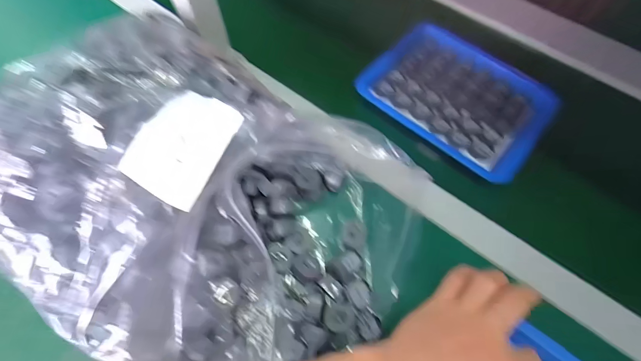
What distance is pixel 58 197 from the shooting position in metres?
0.245

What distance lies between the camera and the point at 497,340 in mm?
226

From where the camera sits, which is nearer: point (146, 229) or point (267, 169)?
point (146, 229)

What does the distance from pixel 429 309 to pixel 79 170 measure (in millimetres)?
303

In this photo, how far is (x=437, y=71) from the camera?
1.380 ft

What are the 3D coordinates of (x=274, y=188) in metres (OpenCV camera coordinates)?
(-0.047, 0.009, 0.309)

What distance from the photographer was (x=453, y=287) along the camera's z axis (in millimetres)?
249

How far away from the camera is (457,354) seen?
225mm

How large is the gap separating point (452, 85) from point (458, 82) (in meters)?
0.010

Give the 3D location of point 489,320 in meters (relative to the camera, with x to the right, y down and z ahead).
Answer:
(0.129, 0.107, 0.232)

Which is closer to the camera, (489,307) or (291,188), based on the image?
(489,307)

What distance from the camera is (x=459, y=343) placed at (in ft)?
0.748

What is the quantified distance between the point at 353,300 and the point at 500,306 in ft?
0.400

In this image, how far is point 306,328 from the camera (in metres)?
0.271

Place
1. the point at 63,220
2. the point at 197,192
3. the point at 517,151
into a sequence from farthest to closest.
the point at 517,151 > the point at 63,220 > the point at 197,192

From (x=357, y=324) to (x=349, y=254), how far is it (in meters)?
0.065

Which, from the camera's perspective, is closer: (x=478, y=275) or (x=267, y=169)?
(x=478, y=275)

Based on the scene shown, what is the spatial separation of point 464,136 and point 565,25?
0.573 meters

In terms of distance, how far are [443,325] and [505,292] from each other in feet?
0.180

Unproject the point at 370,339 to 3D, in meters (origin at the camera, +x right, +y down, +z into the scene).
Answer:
(0.045, 0.144, 0.273)

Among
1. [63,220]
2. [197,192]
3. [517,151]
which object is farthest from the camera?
[517,151]

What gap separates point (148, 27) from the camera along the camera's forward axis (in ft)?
1.051

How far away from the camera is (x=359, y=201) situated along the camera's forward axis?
33.8 cm
